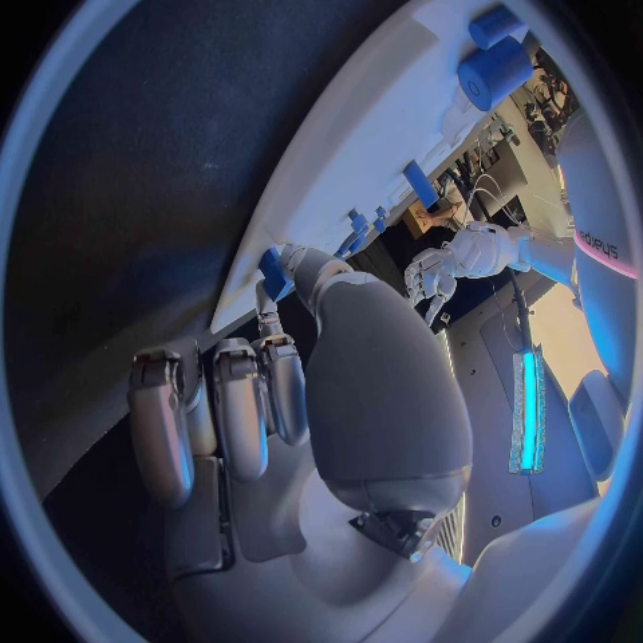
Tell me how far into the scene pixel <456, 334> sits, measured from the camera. I'd say 225.9 cm.
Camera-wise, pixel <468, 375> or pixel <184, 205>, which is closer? The closer one is pixel <184, 205>.
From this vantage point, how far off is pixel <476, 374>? It's roughly 153.2 cm from the lens.
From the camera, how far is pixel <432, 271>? 36.4 cm from the camera.
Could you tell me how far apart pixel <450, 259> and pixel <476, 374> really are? Close to 199.5 cm.
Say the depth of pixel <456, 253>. I'd say 33.1 cm.
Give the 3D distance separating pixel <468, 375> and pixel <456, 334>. Straight line: 81.1 cm.
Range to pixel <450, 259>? Estimated at 33.8 cm.
